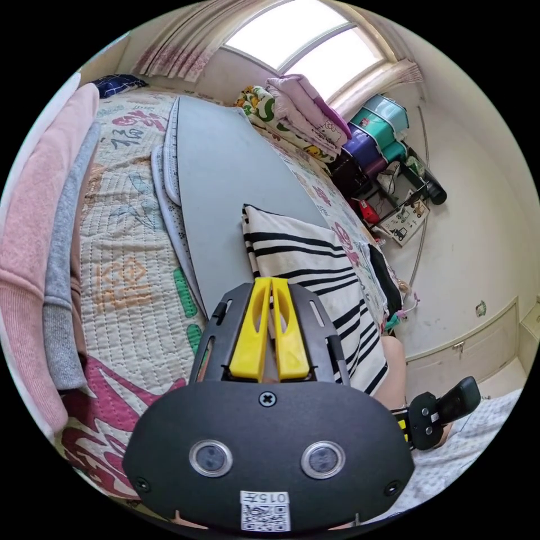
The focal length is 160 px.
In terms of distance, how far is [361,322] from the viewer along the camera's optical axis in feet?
1.314

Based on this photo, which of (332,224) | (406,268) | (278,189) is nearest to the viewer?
(278,189)

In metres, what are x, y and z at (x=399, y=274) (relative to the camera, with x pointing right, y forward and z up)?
(2.245, 2.250, 0.008)

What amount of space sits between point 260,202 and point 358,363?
0.469m

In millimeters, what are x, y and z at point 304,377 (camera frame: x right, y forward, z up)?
(14, 61, -45)

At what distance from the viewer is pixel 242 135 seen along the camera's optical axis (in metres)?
0.625

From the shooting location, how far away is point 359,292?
1.452 ft

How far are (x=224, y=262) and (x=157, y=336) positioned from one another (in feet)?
0.486

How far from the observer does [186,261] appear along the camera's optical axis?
22.6 cm

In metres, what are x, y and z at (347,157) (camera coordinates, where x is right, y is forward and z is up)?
(1.046, 1.659, 1.607)

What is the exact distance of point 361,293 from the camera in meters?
0.473

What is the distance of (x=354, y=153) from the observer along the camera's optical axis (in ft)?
5.366

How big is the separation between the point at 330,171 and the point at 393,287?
1.812m

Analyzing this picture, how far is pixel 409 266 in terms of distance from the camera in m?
2.115

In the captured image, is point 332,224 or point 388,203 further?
point 388,203

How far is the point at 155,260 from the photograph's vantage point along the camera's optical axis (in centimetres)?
20.4

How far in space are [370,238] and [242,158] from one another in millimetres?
1401

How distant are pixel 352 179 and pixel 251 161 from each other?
2.322m

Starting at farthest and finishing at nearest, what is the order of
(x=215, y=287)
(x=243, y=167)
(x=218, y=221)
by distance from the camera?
1. (x=243, y=167)
2. (x=218, y=221)
3. (x=215, y=287)

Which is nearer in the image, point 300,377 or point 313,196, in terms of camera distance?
point 300,377

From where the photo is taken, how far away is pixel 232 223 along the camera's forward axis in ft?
0.984

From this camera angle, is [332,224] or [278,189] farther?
[332,224]

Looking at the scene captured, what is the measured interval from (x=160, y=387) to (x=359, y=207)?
286.5 centimetres
